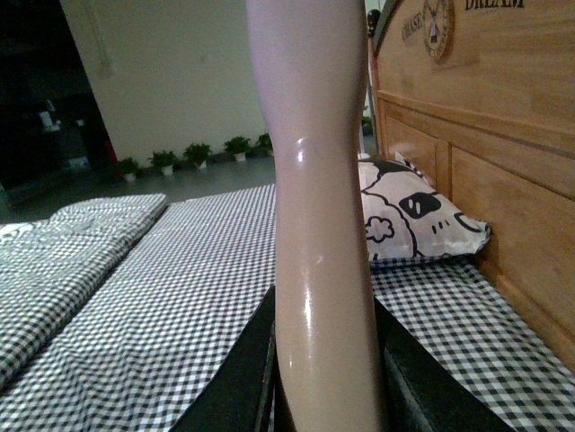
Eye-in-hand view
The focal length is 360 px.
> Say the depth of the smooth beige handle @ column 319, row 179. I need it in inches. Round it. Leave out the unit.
4
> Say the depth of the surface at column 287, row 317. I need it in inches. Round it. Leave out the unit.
3
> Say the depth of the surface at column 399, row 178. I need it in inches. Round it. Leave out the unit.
36
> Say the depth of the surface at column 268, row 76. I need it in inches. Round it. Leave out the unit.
4
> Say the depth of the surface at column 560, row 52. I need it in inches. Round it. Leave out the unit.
18
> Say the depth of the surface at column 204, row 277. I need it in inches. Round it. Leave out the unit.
39
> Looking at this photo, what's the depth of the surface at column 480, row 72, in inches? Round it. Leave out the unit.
26
